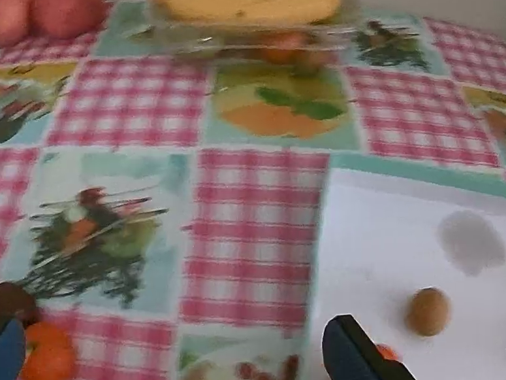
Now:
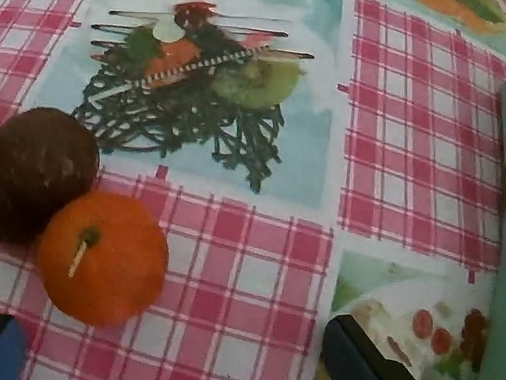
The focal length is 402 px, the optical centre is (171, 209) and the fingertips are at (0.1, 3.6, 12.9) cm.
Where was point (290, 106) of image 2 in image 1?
[150, 250]
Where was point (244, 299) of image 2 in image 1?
[124, 369]
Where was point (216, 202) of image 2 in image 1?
[106, 318]
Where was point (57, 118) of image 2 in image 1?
[14, 288]
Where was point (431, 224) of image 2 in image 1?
[250, 306]
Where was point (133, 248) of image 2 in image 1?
[58, 350]
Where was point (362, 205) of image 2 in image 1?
[196, 305]
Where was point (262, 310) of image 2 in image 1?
[135, 374]
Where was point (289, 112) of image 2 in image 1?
[150, 253]
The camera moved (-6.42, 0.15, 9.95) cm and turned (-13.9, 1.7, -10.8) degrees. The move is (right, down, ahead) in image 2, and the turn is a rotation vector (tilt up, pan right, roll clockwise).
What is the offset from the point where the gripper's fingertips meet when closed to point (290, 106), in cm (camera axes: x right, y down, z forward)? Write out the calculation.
Same point in image 1: (150, 250)
Lens distortion: small
With the camera's turn undone = (150, 250) rotated by (13.9, -1.7, 10.8) degrees = (140, 147)
Shift in x = 140 - 290 = -150 px
Pixels from centre = 140 - 171 = -31 px
Depth = (focal length * move right - pixels from centre * move ahead) / shift = (402 * (-6.42) - (-31) * 9.95) / (-150) = (-2580.84 - (-308.45)) / (-150) = -2272.39 / (-150) = 15.1 cm
Right of the camera: about 4.7 cm
Down from the camera: about -4.1 cm
From the fingertips = (right, down, depth) - fingertips = (4.7, -4.1, 15.1) - (0.1, 3.6, 12.9) = (4.6, -7.7, 2.2) cm
Between the fingers? no
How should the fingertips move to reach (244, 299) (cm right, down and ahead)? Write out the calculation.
Same point in image 1: (124, 369)
Lens distortion: noticeable, but triangulation still works here
With the camera's turn undone = (124, 369) rotated by (13.9, -1.7, 10.8) degrees = (96, 253)
Shift in x = 96 - 244 = -148 px
Pixels from centre = 96 - 171 = -75 px
Depth = (focal length * move right - pixels from centre * move ahead) / shift = (402 * (-6.42) - (-75) * 9.95) / (-148) = (-2580.84 - (-746.25)) / (-148) = -1834.59 / (-148) = 12.4 cm
Right of the camera = (x - centre x) * depth / focal length = (244 - 171) * 12.4 / 402 = 2.3 cm
Down from the camera = (y - centre y) * depth / focal length = (299 - 209) * 12.4 / 402 = 2.8 cm
From the fingertips = (right, down, depth) - fingertips = (2.3, 2.8, 12.4) - (0.1, 3.6, 12.9) = (2.2, -0.8, -0.5) cm
Between the fingers? maybe
